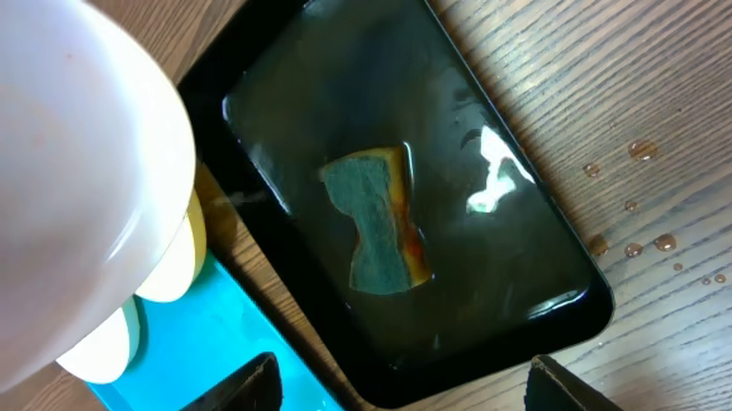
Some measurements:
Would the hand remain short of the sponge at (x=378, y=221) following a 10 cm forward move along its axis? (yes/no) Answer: Yes
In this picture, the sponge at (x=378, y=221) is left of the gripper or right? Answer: Left
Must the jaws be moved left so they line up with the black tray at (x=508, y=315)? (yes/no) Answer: No
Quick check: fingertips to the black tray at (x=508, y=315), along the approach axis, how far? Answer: 6.1 in
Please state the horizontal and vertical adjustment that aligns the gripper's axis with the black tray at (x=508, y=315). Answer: 2.8 in to the right / 3.9 in down
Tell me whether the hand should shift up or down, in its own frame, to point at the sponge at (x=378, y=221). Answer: Down
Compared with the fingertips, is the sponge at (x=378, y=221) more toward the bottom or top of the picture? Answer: Top
